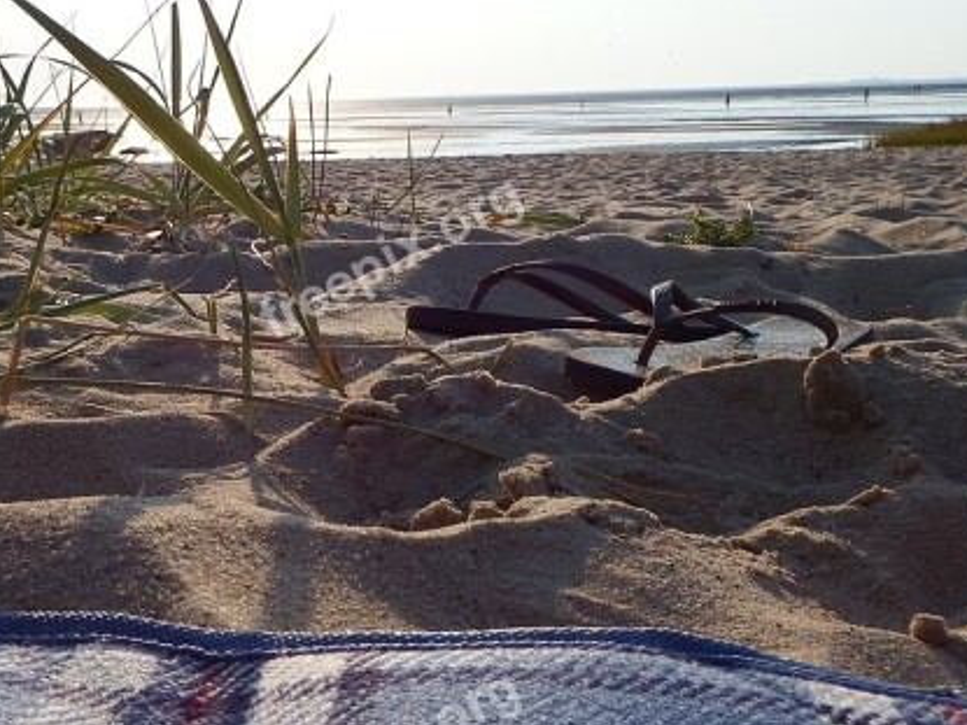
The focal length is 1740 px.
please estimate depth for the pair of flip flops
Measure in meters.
1.2 m
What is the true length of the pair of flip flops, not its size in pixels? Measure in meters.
0.3 m
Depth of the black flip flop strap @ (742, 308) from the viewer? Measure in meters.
1.3 m
